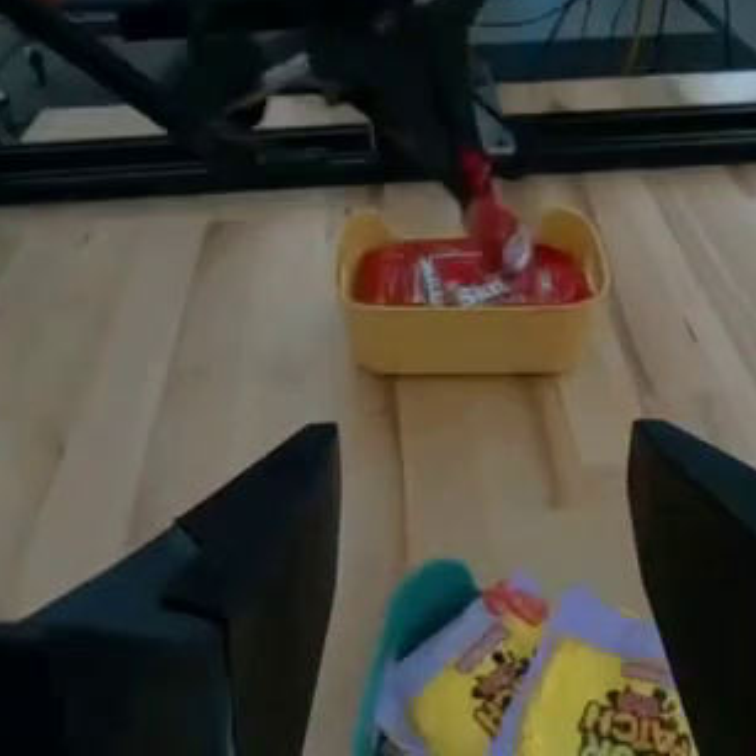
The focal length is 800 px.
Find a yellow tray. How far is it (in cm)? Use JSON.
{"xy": [410, 338], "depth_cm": 44.5}
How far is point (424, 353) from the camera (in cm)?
45.3
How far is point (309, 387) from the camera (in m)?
0.469
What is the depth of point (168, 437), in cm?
44.1
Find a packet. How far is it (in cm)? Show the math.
Location: (446, 693)
Opposite edges: (423, 643), (516, 689)
Size in pixels = sqrt((516 - 423)^2 + (689 - 643)^2) = 104 px
Actual size ≈ 3.6 cm
Depth = focal length * actual size / size in pixels = 800 * 3.6 / 104 = 27.7 cm
